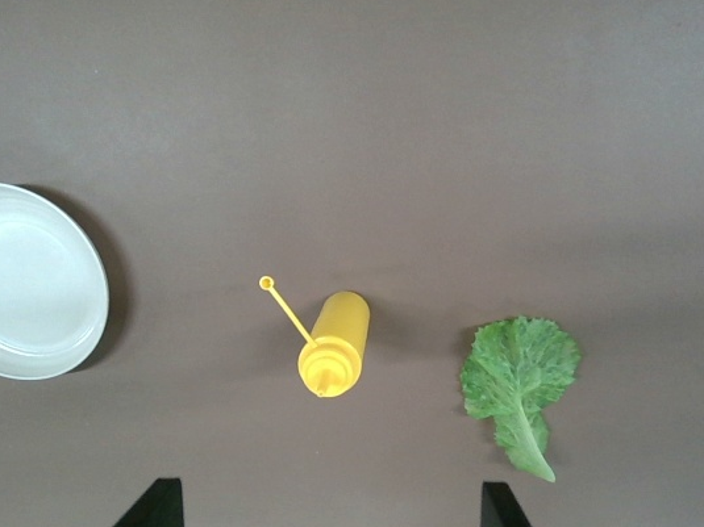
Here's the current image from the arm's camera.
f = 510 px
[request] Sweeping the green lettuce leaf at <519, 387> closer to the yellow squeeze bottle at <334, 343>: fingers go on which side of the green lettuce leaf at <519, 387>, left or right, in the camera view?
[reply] right
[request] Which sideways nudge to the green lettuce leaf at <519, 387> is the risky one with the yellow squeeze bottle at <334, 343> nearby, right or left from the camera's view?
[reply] left
